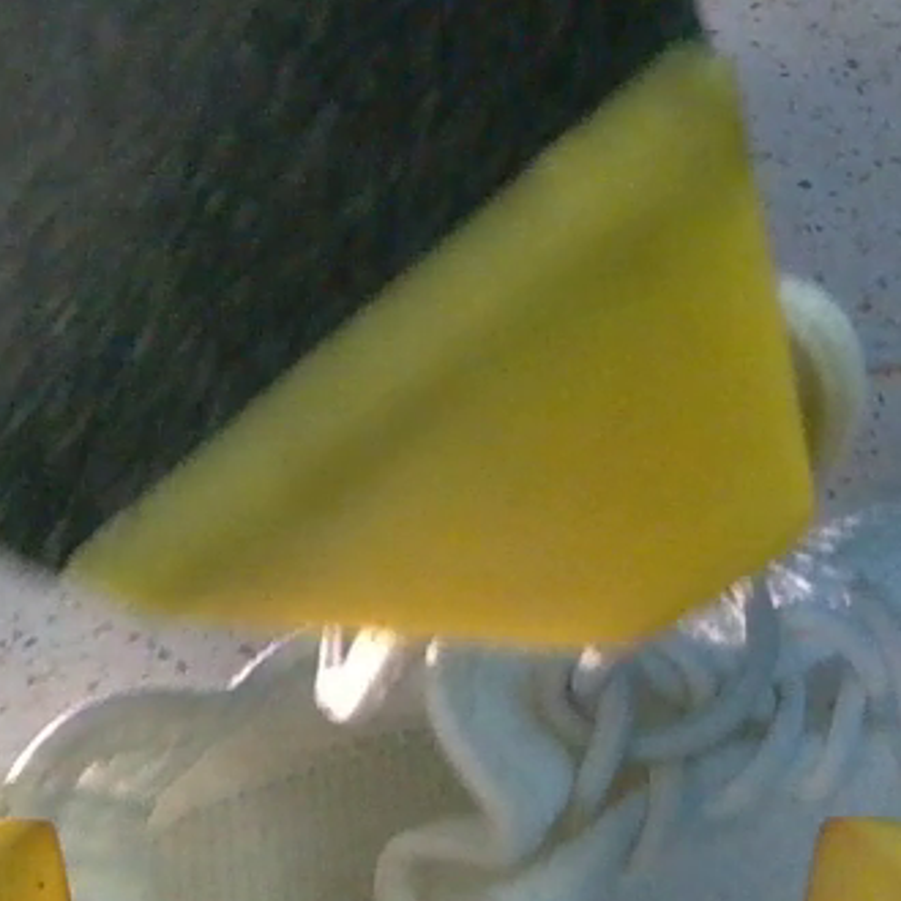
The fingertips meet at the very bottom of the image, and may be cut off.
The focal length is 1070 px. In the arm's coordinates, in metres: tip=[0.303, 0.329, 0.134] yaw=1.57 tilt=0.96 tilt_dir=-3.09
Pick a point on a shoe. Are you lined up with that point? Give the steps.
Shoe: pixel (419, 877)
Where the gripper would land if lowered straight down: (434, 874)
Error right in the image ≈ -0.007 m
Error up in the image ≈ 0.009 m
Image right, in the arm's axes = (cos(yaw), sin(yaw)) = (cos(1.57), sin(1.57)) = (0.001, 1.000)
Image up, in the arm's axes = (-sin(yaw), cos(yaw)) = (-1.000, 0.001)
Move = error right * image right + error up * image up = -0.007 * (0.001, 1.000) + 0.009 * (-1.000, 0.001) = (-0.009, -0.007) m
Goal = tip + move = (0.303, 0.329) + (-0.009, -0.007) = (0.294, 0.322) m
Distance to move = sqrt((-0.009)^2 + (-0.007)^2) = 0.011 m
Lined up (within 0.02 m)? 0.011 < 0.02, so yes
